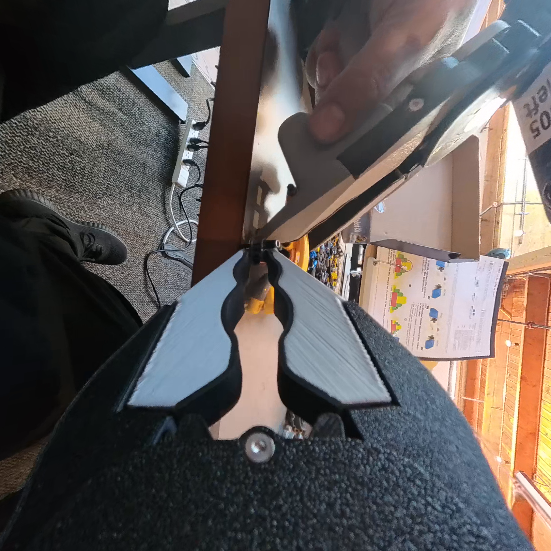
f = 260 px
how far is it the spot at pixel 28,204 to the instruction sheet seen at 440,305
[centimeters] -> 96.6
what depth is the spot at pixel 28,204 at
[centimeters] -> 50.5
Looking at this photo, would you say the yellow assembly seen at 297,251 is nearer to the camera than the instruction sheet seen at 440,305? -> Yes.
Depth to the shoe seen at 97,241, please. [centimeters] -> 61.7
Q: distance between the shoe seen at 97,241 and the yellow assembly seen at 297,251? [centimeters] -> 63.3
